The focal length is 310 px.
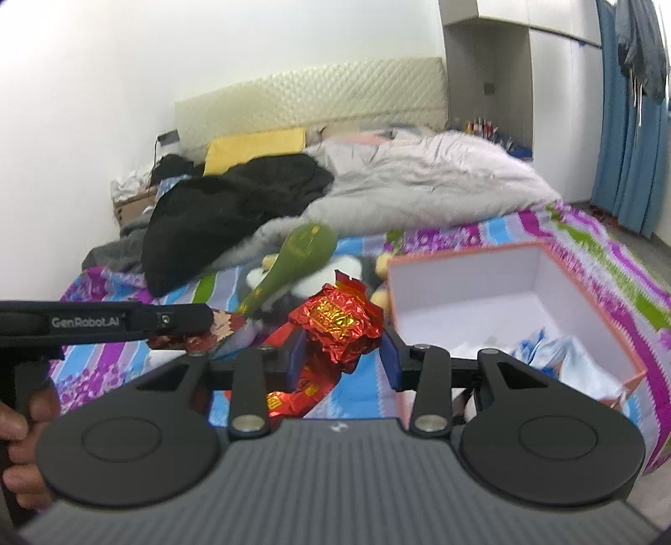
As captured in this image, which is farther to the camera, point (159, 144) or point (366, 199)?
point (159, 144)

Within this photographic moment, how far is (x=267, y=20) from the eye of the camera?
153.3cm

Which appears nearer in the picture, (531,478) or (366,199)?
(531,478)

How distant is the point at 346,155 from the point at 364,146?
118 millimetres

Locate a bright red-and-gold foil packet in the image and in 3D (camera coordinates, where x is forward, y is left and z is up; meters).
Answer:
[339, 323], at (0.143, 0.000, -0.030)

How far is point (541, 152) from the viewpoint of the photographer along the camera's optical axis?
1620 mm

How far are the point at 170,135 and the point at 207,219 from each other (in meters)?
1.622

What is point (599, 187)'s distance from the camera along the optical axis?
1.710 meters

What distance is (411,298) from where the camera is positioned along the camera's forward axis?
0.564m

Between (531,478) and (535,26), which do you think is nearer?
(531,478)

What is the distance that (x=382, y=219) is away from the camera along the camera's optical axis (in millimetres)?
766

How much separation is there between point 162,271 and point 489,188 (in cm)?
96.6

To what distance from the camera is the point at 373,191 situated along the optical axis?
856 millimetres

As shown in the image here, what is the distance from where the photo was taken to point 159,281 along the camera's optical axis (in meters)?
0.714

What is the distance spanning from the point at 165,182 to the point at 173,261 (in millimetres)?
1214

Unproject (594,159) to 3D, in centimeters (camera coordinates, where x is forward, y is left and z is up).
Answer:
(165.2, -189.0, 74.0)

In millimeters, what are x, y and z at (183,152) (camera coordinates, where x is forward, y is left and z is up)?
(1850, 1070, 732)

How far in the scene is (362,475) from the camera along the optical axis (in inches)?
1.70
